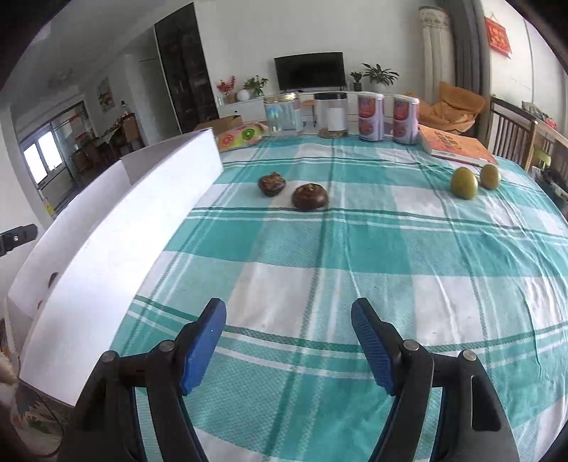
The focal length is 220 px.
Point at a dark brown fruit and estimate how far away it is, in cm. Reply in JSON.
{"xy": [310, 196], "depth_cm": 27.5}
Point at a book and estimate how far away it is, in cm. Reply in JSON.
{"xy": [442, 145], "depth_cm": 37.0}
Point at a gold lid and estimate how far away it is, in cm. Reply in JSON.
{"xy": [287, 97], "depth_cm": 43.7}
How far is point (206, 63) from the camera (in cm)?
207.5
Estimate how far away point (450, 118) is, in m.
1.172
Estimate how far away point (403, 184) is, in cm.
30.7
